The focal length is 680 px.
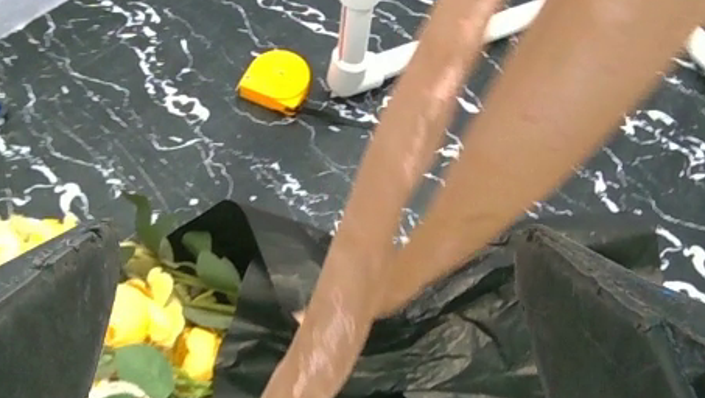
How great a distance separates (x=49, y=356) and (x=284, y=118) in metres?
0.505

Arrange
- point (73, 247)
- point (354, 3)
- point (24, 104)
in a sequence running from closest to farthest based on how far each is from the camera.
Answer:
point (73, 247) < point (354, 3) < point (24, 104)

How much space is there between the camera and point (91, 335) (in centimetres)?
13.4

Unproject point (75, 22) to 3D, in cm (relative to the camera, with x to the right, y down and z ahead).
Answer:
(-26.9, -17.1, 63.0)

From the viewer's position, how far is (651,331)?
0.092 m

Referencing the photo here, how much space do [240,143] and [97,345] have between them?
460mm

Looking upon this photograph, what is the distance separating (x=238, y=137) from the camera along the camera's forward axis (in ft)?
1.943

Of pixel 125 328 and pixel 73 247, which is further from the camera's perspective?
pixel 125 328

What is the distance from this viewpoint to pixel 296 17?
0.673 meters

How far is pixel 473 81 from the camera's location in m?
0.660

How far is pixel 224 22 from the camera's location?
0.656 meters

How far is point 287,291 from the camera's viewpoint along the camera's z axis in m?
0.428

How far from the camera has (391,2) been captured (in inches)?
27.58

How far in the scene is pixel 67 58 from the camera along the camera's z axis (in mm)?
608

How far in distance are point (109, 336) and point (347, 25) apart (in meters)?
0.296

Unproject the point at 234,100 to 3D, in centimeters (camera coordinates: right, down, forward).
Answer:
(-10.9, -9.1, 61.1)

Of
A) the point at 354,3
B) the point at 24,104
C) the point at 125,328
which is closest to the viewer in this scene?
the point at 125,328

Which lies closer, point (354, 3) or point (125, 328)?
point (125, 328)

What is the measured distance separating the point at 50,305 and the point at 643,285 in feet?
0.318

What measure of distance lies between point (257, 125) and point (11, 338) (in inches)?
20.14

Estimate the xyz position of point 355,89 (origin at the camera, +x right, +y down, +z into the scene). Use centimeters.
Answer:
(0.2, -10.1, 61.5)

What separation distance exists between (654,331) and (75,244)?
0.098m

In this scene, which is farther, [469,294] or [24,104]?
[24,104]
